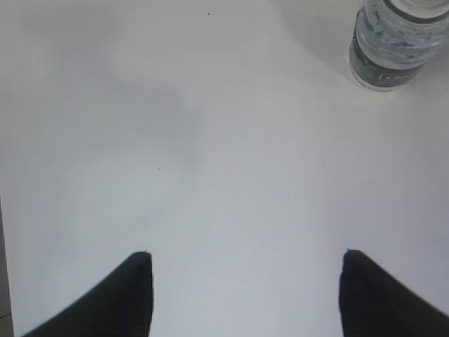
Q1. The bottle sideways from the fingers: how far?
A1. right: 9.1 cm

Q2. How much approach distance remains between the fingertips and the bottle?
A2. about 14.3 cm

